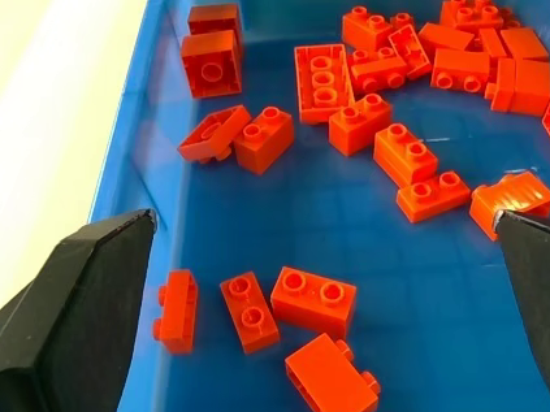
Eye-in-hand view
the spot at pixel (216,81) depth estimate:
306 millimetres
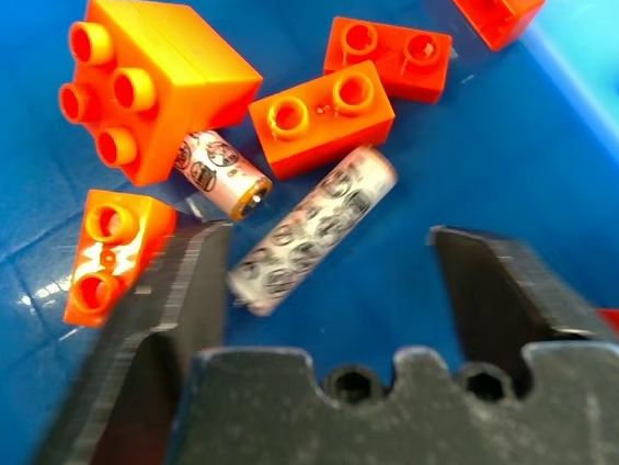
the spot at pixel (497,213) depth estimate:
114 millimetres
